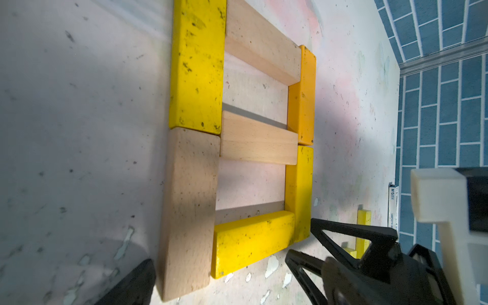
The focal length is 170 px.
you're the gripper. is the tan side block @ <192, 158> less than 10 cm from your fingertips? Answer: yes
How much approach distance remains between the fingertips and the yellow plank @ <300, 91>? Answer in a sentence. Answer: Projected onto the approach axis, the distance from the fingertips to the yellow plank @ <300, 91> comes to 11.8 cm.
Robot, how far are your fingertips from the yellow block @ <251, 238>? Answer in a sentence. Answer: Measured at the fingertips, my distance to the yellow block @ <251, 238> is 3.7 cm.
Is the yellow plank @ <300, 91> on the gripper's line, within 4 cm? Answer: no
